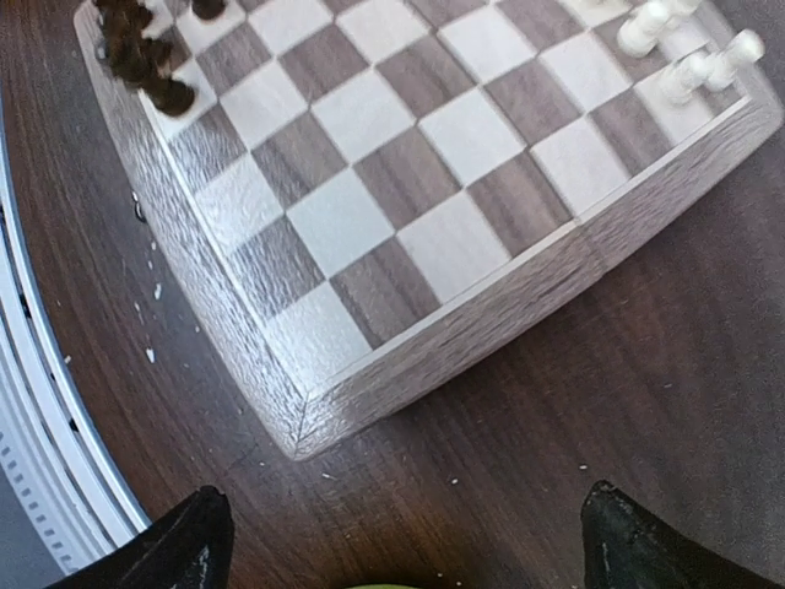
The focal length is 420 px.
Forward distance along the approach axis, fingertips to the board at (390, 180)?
About 8.8 cm.
